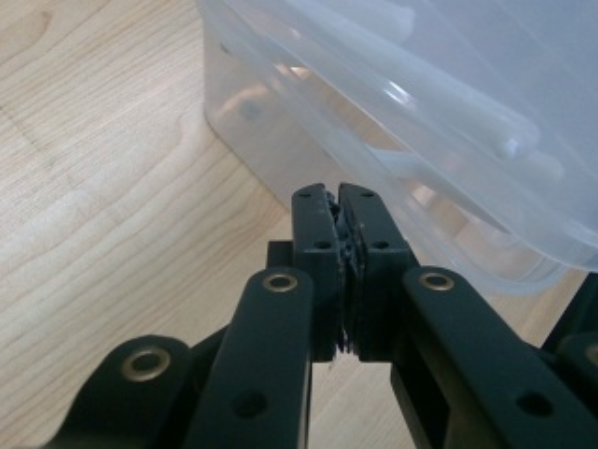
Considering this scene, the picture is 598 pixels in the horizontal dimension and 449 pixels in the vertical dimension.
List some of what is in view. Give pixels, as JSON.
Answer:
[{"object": "box", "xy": [468, 113]}]

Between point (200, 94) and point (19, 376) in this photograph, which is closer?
point (19, 376)

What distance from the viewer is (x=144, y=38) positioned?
0.24 m

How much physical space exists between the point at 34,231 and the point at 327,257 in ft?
0.61

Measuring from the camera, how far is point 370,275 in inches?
3.28

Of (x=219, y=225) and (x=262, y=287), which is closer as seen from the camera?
(x=262, y=287)

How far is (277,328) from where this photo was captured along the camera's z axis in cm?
6.5

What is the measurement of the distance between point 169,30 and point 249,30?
0.434ft

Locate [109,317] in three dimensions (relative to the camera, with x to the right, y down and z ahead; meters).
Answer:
(-0.096, 0.047, 0.205)

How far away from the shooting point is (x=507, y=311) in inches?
10.12

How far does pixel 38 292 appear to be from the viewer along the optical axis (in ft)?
0.66

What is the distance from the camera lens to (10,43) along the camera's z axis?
226 millimetres

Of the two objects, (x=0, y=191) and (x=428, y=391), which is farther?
(x=0, y=191)

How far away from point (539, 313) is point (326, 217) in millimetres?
229

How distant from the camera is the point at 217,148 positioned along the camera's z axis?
0.24m

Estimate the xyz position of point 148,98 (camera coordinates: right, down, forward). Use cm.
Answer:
(-8.8, -7.4, 23.7)

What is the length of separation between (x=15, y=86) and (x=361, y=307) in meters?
0.23

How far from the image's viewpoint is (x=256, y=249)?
0.23 m
